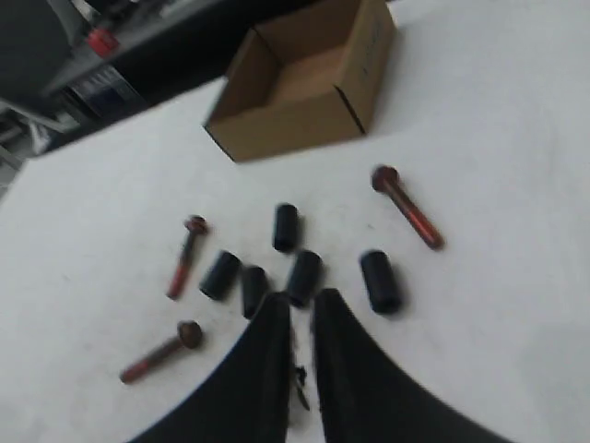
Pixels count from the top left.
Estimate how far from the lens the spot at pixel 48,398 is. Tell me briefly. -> Estimated at 36.4cm.
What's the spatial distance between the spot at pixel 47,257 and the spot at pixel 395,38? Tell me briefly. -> Roughly 46.0cm.
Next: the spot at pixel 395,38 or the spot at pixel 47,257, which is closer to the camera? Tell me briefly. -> The spot at pixel 395,38 sits closer.
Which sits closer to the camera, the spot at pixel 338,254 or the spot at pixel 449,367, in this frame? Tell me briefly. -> The spot at pixel 449,367, by the look of it.
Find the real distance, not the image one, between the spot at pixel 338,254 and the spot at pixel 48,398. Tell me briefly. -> That's roughly 26.3cm.
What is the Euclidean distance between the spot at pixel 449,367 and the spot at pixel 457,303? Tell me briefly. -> Straight line: 3.5cm.
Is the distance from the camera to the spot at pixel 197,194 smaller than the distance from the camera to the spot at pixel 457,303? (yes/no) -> No
